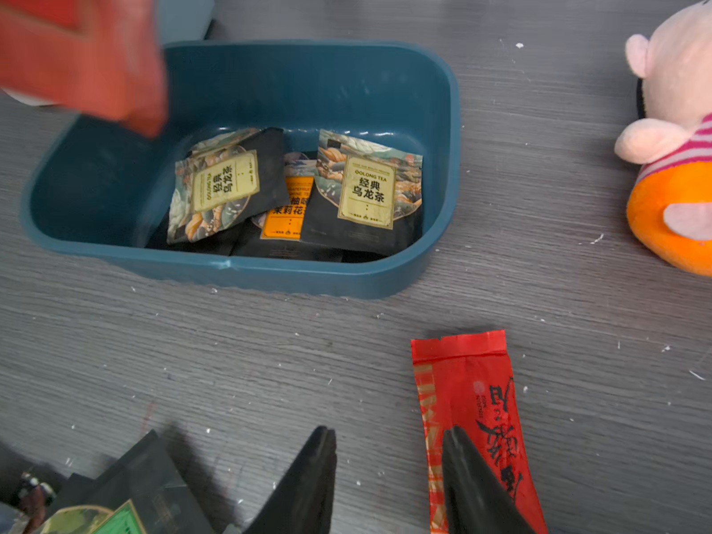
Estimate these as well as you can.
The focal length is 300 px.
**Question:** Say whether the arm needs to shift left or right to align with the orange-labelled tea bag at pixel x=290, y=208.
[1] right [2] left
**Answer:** 2

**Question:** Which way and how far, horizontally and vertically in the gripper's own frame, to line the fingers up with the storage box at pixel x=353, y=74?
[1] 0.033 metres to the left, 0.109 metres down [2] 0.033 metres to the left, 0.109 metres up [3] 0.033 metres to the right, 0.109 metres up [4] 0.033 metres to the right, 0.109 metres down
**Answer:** 2

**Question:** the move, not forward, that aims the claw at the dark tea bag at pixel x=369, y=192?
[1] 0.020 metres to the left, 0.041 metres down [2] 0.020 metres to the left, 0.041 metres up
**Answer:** 2

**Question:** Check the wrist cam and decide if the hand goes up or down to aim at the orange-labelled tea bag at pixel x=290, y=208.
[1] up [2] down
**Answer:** 1

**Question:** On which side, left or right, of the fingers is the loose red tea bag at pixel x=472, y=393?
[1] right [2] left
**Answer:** 1

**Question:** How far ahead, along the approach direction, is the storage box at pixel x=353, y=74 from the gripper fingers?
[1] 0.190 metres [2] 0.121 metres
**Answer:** 1

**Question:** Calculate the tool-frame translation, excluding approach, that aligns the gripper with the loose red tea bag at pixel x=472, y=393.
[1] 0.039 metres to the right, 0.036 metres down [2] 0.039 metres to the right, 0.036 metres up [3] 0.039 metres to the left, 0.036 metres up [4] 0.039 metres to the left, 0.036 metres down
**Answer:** 1

